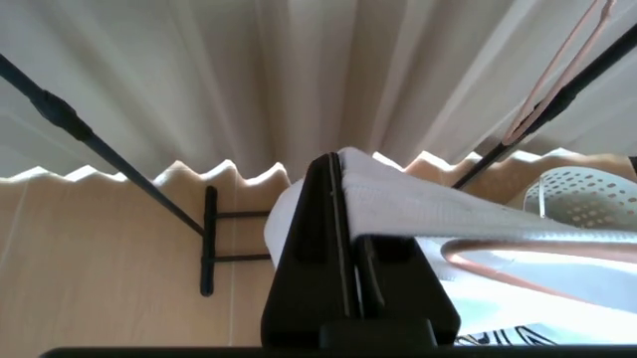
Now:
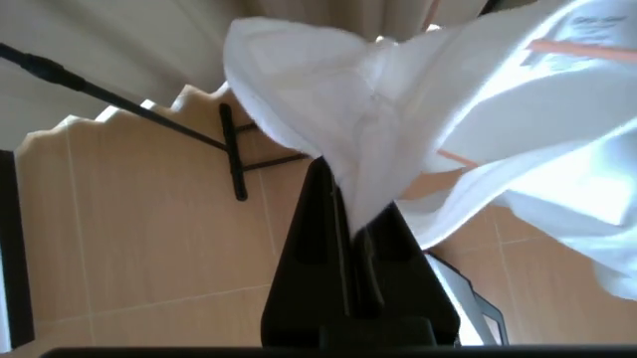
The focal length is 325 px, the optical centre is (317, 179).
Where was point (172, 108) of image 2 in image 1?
[156, 181]
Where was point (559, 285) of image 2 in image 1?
out of view
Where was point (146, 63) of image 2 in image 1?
[148, 131]
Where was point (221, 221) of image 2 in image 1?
[175, 315]
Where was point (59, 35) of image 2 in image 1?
[71, 87]
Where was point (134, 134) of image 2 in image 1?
[104, 200]
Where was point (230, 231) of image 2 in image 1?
[183, 330]
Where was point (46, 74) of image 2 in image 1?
[54, 115]
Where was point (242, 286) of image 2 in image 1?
out of view
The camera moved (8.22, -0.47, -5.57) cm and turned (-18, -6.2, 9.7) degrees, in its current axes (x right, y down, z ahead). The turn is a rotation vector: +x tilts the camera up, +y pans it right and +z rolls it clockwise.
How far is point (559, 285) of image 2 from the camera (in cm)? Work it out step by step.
In image 1: out of view, so can't triangulate
Depth by eye ≈ 111.7 cm
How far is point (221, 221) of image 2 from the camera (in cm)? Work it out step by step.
In image 1: (175, 315)
Lens distortion: small
Without the rotation = (175, 315) rotated by (18, 6.2, -9.7) degrees = (238, 220)
Disparity in x = 238 - 221 = 17 px
Pixels from centre = 238 - 317 = -79 px
Depth = (focal length · move right - pixels from centre · move ahead) / disparity = (325 · 8.22 - (-79) · (-5.57)) / 17 = (2671.5 - 440.03) / 17 = 2231.47 / 17 = 131.3 cm
